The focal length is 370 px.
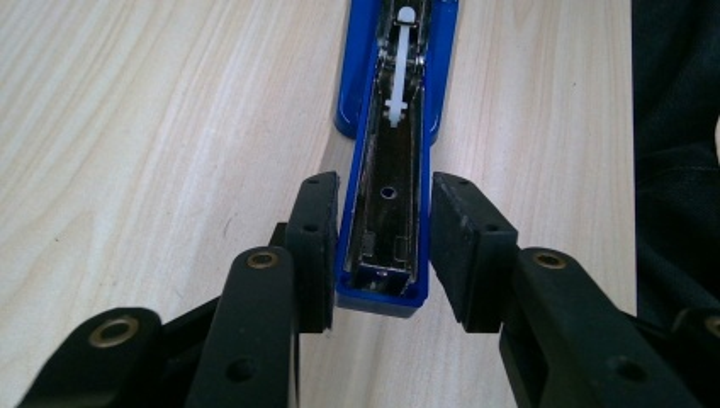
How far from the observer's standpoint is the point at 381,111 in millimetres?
115

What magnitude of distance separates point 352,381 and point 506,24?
0.653 feet

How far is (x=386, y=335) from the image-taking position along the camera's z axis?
0.148 metres

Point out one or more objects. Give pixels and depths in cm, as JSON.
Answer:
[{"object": "white plastic pusher", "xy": [401, 84], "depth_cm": 11.7}]

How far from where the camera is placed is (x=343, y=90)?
0.173 metres

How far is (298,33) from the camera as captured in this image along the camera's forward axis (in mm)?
193

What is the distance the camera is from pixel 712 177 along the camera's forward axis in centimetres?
19.0

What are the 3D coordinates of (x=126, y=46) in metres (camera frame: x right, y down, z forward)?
(-0.118, -0.079, 0.184)

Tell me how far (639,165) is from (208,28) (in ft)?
0.836

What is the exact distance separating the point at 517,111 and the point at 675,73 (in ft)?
0.491

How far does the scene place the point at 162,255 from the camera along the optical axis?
152 millimetres

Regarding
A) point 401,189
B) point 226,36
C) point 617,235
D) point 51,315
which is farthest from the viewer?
point 226,36

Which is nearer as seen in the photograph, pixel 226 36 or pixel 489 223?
pixel 489 223

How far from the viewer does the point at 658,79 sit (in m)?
0.249

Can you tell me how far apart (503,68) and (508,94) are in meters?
0.016

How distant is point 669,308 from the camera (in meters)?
0.186

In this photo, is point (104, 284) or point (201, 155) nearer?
point (104, 284)

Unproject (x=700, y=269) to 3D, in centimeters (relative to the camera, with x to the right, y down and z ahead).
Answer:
(16.9, 3.2, 18.2)
